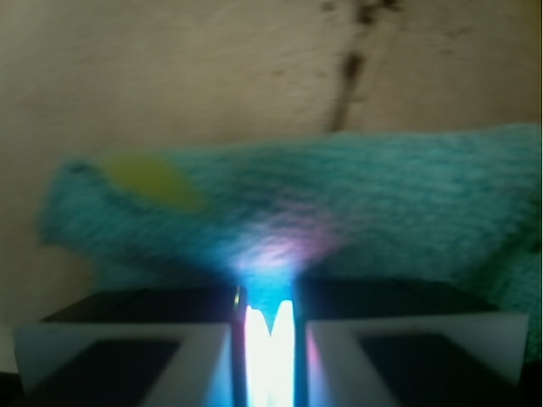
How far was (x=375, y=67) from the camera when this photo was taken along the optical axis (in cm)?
5.9

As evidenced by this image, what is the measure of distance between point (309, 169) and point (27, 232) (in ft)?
0.198

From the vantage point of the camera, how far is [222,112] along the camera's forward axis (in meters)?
0.058

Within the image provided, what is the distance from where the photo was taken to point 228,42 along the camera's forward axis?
0.056m

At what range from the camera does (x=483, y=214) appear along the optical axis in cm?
5.9

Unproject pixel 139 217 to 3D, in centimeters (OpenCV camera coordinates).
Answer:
(-2.3, 0.2, 5.5)

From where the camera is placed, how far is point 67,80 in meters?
0.053

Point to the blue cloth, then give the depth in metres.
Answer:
(381, 195), 0.058 metres

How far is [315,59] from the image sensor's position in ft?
0.194

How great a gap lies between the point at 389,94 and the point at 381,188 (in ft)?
0.072

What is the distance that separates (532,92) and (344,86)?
0.052 meters

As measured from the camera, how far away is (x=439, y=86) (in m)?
0.062

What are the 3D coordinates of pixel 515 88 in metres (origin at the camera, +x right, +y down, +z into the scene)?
(0.065, -0.030, 0.063)

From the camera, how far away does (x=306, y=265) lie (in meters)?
0.058

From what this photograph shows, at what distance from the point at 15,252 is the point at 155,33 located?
55 mm
